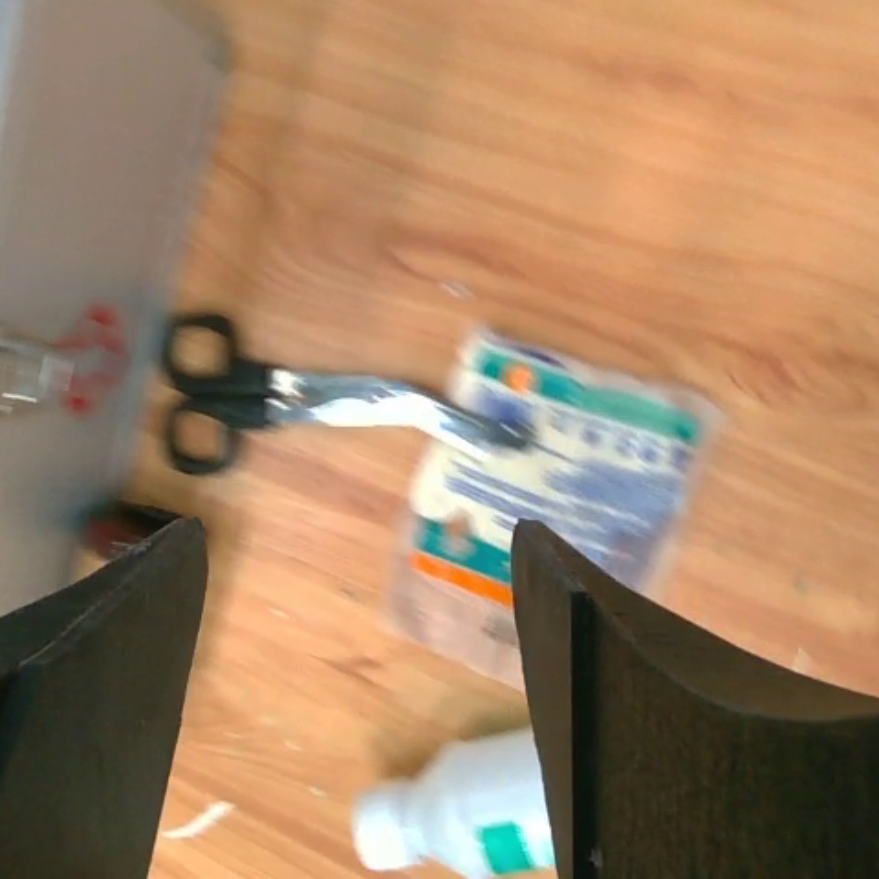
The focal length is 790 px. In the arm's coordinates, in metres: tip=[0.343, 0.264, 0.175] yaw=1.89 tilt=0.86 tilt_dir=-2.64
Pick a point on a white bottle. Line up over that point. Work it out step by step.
White bottle: at (462, 815)
Spot straight below the gripper: (451, 480)
Gap right in the picture: about 0.008 m
Gap up in the picture: about -0.110 m
Picture right, in the arm's axes = (cos(yaw), sin(yaw)) = (cos(1.89), sin(1.89)) = (-0.314, 0.949)
Picture up, in the arm's axes = (-sin(yaw), cos(yaw)) = (-0.949, -0.314)
Move = gap right * picture right + gap up * picture up = 0.008 * (-0.314, 0.949) + (-0.110) * (-0.949, -0.314) = (0.102, 0.042) m
Goal = tip + move = (0.343, 0.264) + (0.102, 0.042) = (0.445, 0.306) m
Distance to move = sqrt(0.102^2 + 0.042^2) = 0.110 m
Already lined up (within 0.02 m)? 0.110 >= 0.02, so no
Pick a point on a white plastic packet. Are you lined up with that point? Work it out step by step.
White plastic packet: at (597, 477)
Spot straight below the gripper: (451, 480)
Gap right in the picture: about 0.052 m
Gap up in the picture: about 0.003 m
Picture right, in the arm's axes = (cos(yaw), sin(yaw)) = (cos(1.89), sin(1.89)) = (-0.314, 0.949)
Picture up, in the arm's axes = (-sin(yaw), cos(yaw)) = (-0.949, -0.314)
Move = gap right * picture right + gap up * picture up = 0.052 * (-0.314, 0.949) + 0.003 * (-0.949, -0.314) = (-0.019, 0.048) m
Goal = tip + move = (0.343, 0.264) + (-0.019, 0.048) = (0.324, 0.312) m
Distance to move = sqrt((-0.019)^2 + 0.048^2) = 0.052 m
Lined up (within 0.02 m)? 0.052 >= 0.02, so no
